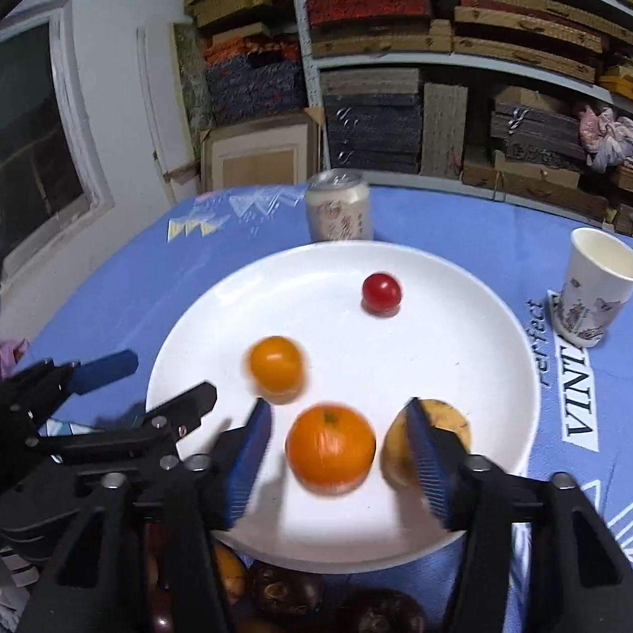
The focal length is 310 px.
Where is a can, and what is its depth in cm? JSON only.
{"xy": [336, 196], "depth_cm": 25.5}
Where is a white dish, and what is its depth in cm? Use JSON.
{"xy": [455, 345], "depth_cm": 21.3}
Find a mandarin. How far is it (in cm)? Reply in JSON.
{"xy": [331, 444], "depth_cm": 13.3}
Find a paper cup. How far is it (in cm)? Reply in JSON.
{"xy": [575, 316], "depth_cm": 19.3}
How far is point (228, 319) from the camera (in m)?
0.243
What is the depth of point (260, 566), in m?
0.111
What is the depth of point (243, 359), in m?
0.224
